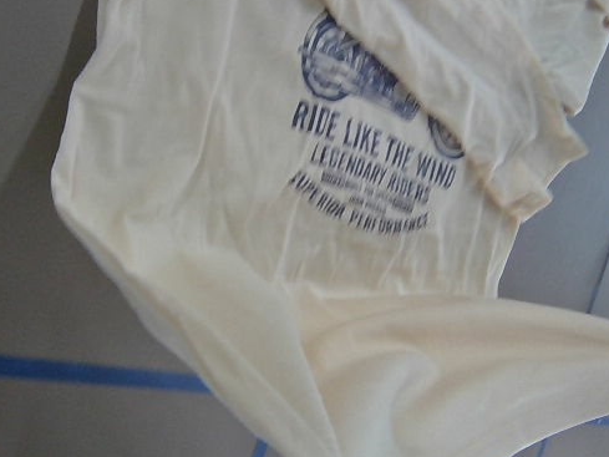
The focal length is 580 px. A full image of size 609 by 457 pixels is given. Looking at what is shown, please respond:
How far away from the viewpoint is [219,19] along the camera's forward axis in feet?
0.982

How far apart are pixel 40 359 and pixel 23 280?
41mm

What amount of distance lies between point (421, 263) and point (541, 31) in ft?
0.711

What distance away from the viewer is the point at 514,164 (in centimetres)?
49.3

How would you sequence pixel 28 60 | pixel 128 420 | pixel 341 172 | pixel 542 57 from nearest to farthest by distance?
1. pixel 28 60
2. pixel 128 420
3. pixel 341 172
4. pixel 542 57

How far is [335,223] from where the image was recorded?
391mm

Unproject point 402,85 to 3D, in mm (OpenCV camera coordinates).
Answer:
(67, -98, 395)

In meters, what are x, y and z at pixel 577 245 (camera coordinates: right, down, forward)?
(0.273, 0.017, 0.589)

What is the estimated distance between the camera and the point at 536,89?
0.483 metres

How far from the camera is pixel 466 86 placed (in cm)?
43.0

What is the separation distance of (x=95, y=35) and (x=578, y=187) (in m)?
0.478

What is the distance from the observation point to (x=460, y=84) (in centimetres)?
42.6

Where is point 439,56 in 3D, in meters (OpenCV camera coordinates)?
(0.094, -0.120, 0.404)

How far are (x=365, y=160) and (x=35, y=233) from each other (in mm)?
214

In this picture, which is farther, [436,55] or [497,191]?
[497,191]

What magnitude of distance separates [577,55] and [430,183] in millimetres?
196

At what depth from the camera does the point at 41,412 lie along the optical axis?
288mm

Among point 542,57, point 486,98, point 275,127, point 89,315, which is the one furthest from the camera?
point 542,57

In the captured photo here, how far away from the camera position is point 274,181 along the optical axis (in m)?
0.352

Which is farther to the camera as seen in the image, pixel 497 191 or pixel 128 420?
pixel 497 191

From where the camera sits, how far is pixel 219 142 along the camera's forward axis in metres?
0.317

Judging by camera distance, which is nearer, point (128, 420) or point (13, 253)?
point (13, 253)

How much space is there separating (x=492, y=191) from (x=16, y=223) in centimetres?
36.8
